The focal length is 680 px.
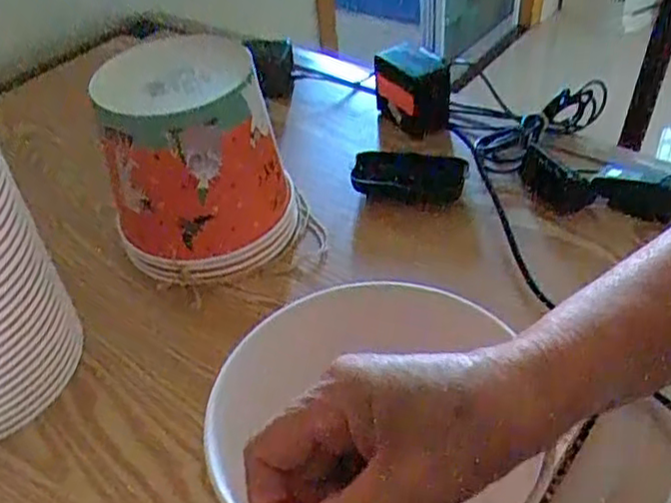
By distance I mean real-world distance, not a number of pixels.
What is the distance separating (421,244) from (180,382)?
0.229 meters

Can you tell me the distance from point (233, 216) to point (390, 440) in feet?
1.096

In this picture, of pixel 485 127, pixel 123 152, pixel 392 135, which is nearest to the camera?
pixel 123 152

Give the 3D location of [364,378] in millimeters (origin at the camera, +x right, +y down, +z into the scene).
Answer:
(11, 48, 257)

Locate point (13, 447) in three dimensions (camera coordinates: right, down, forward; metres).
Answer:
(-0.228, 0.139, 0.479)

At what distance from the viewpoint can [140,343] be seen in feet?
1.784

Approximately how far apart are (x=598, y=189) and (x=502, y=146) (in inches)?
4.25

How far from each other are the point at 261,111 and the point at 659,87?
31.66 inches

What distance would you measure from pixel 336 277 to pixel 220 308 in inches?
4.06

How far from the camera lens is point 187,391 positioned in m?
0.503

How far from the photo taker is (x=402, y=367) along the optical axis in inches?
10.26

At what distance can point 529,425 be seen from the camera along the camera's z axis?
0.259 m

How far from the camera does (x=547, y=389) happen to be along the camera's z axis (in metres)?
0.261

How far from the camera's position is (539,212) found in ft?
1.965

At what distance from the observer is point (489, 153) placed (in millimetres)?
648

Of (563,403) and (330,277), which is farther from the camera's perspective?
(330,277)

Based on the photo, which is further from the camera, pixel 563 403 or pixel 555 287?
pixel 555 287

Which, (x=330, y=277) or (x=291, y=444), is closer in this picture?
(x=291, y=444)

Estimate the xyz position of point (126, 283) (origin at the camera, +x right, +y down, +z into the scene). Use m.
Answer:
(-0.183, 0.028, 0.594)

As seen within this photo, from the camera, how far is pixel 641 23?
193.1 cm

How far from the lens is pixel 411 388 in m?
0.255

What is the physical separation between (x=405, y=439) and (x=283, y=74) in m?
0.637

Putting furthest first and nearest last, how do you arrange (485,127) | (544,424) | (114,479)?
(485,127) > (114,479) > (544,424)
